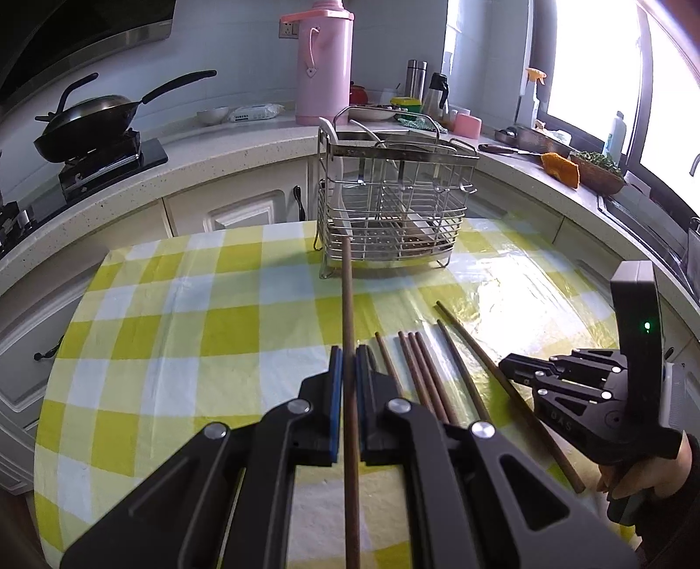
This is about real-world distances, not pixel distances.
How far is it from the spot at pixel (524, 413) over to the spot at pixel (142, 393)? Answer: ~13.4 inches
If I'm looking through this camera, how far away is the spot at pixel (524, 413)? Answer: 7.3 inches or so.
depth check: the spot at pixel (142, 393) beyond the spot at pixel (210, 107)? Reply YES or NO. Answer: NO.
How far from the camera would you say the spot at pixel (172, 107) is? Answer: It's 24.5 inches away.
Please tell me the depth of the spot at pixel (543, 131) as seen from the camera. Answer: I'd say 23.7 inches.
